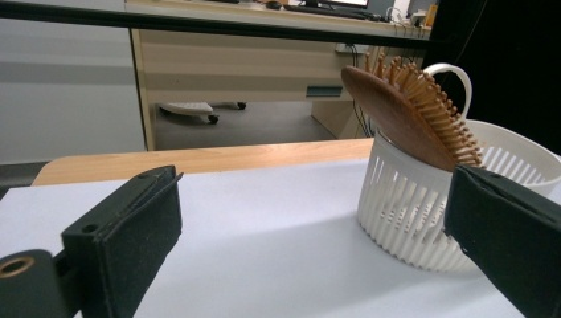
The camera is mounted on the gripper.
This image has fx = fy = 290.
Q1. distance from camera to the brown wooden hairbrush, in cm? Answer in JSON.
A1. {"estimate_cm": 16.9}

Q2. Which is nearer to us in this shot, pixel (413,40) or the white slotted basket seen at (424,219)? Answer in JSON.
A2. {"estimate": "white slotted basket seen at (424,219)"}

